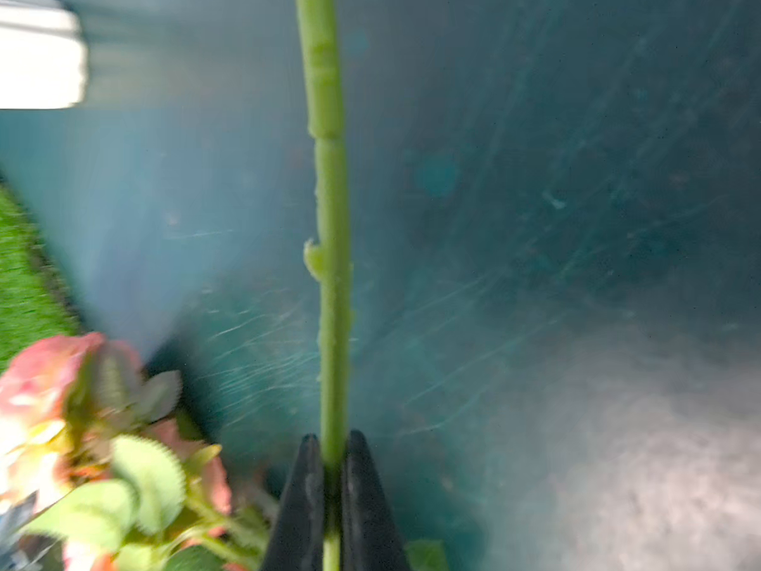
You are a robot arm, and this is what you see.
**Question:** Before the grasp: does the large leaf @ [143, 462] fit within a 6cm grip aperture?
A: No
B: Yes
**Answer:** B

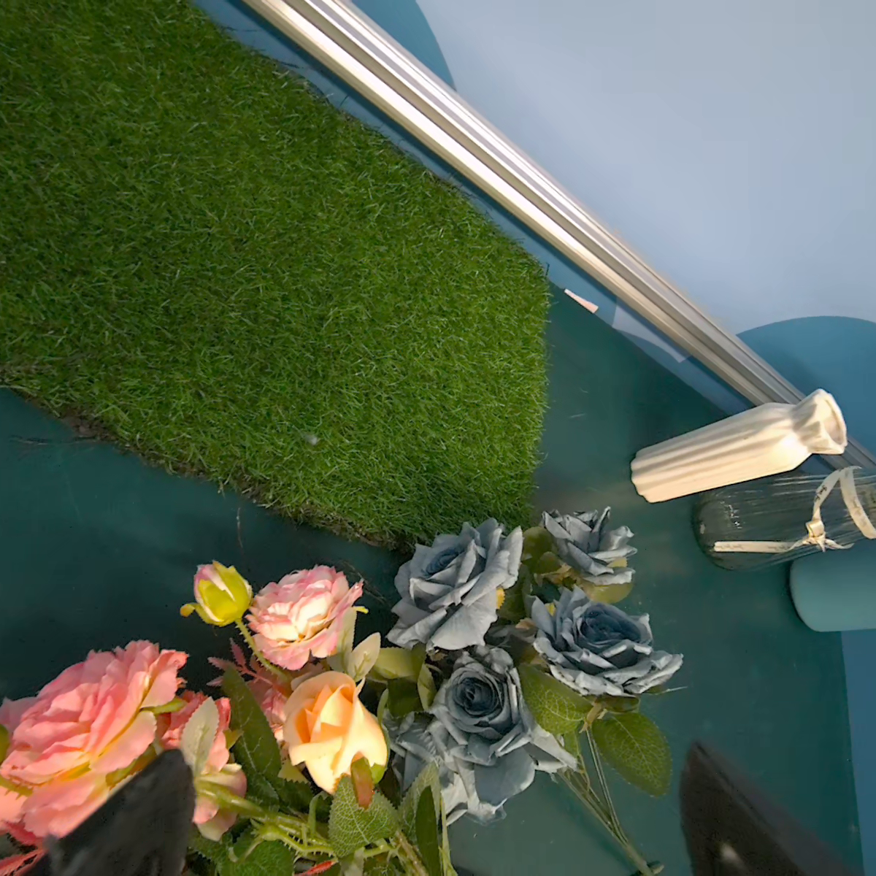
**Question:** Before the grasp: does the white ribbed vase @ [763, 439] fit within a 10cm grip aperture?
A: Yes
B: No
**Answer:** A

